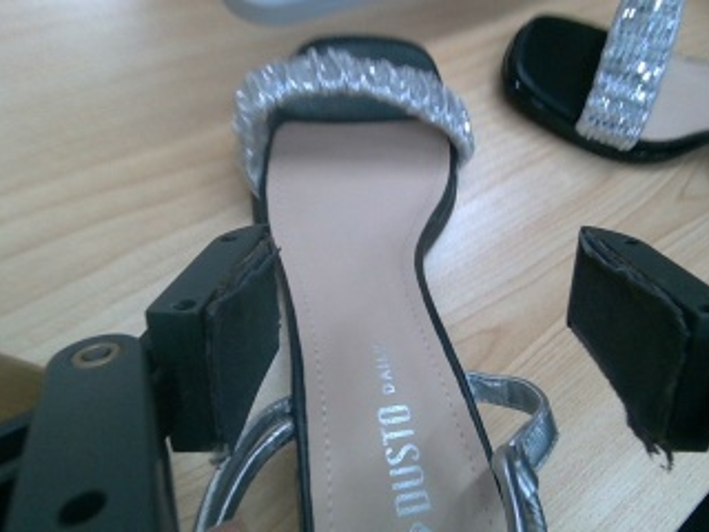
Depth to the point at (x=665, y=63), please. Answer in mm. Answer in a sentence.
The point at (x=665, y=63) sits 221 millimeters from the camera.
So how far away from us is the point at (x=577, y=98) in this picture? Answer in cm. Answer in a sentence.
The distance from the camera to the point at (x=577, y=98) is 24 centimeters.
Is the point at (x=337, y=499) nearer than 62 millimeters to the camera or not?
No.
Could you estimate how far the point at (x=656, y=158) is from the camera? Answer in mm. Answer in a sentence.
From the viewpoint of this photo, the point at (x=656, y=158) is 244 millimeters away.
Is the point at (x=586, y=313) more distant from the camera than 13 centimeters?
No.
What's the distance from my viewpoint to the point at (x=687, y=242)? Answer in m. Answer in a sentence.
The depth of the point at (x=687, y=242) is 0.23 meters.
